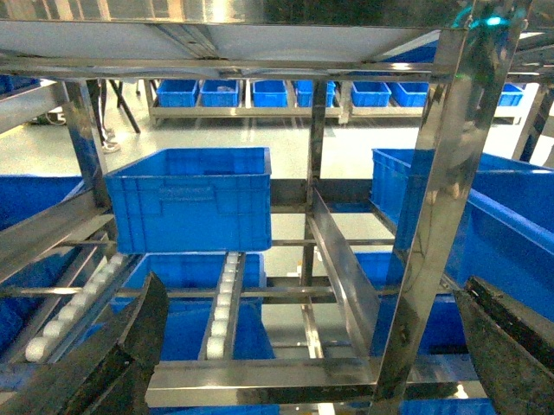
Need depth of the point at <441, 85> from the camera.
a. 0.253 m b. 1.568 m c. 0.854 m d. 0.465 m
a
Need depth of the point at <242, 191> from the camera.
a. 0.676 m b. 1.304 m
a
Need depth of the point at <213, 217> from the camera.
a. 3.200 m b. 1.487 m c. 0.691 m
c
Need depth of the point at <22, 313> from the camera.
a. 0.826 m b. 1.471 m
a
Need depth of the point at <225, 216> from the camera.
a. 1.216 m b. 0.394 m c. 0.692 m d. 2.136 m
c
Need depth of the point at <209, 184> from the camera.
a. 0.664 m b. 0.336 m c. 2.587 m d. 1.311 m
a
